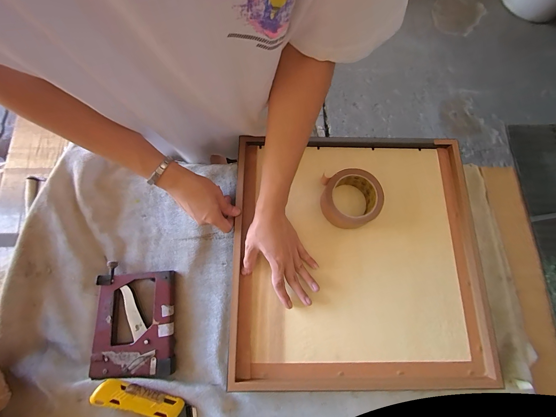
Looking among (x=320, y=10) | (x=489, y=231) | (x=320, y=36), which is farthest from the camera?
(x=489, y=231)

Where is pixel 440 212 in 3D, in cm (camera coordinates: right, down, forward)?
(31.9, 0.7, 50.4)

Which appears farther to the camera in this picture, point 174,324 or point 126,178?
point 126,178

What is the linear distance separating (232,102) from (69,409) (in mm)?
513

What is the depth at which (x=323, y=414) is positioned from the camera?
0.42 meters

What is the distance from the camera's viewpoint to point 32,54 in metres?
0.22

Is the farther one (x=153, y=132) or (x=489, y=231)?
(x=489, y=231)

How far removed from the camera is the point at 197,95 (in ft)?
1.02

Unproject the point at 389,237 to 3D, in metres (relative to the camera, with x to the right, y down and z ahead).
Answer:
(0.214, 0.055, 0.490)

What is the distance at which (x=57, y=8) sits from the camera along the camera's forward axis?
188mm

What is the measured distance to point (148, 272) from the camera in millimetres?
449

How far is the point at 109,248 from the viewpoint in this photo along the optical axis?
0.47 metres

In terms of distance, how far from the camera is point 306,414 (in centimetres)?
41.9

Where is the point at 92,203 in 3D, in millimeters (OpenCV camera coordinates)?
(-343, -10, 474)

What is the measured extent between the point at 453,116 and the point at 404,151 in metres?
1.26

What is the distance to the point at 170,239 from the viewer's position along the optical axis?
48.0cm

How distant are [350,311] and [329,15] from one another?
0.43 metres

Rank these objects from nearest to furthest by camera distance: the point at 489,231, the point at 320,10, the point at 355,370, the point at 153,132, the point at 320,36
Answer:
the point at 320,10
the point at 320,36
the point at 153,132
the point at 355,370
the point at 489,231

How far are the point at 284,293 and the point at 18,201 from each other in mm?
514

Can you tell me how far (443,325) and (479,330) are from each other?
65 mm

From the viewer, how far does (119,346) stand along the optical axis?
41.4cm

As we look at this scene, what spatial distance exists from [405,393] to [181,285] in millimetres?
421

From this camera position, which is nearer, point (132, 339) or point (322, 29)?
point (322, 29)
